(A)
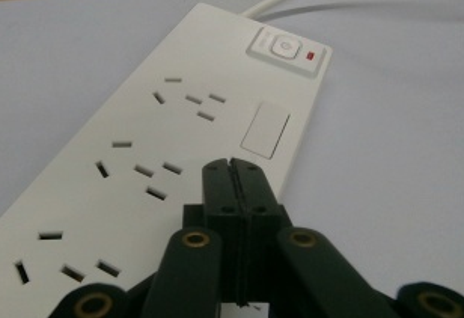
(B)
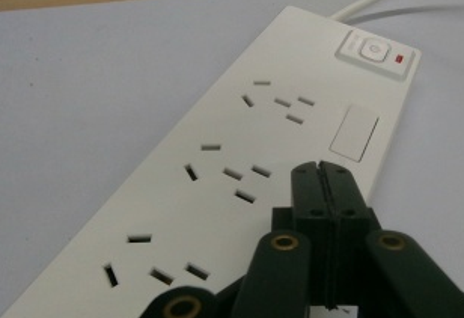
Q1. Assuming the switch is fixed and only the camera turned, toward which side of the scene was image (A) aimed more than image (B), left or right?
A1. Right.

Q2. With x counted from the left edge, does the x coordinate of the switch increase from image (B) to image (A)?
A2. No.

